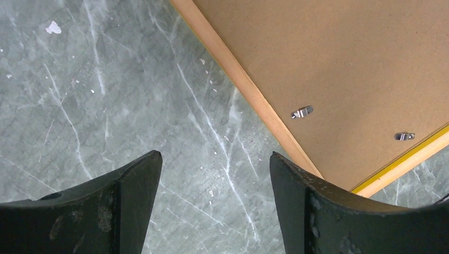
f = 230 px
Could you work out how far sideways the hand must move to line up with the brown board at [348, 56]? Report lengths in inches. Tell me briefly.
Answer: That's 4.9 inches right.
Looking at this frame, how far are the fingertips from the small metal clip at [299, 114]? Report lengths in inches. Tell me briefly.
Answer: 4.7 inches in a straight line.
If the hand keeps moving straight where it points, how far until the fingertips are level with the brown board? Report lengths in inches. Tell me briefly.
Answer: Something like 4.4 inches.
